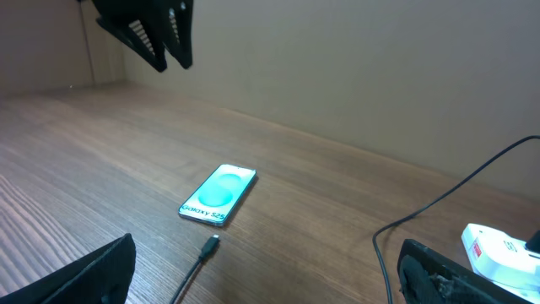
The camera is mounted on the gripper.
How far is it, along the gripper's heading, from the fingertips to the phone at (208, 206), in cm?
24.2 cm from the fingertips.
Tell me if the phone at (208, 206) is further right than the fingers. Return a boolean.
False
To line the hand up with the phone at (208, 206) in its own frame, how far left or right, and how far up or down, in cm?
Shift 8.3 cm to the left and 15.6 cm down.
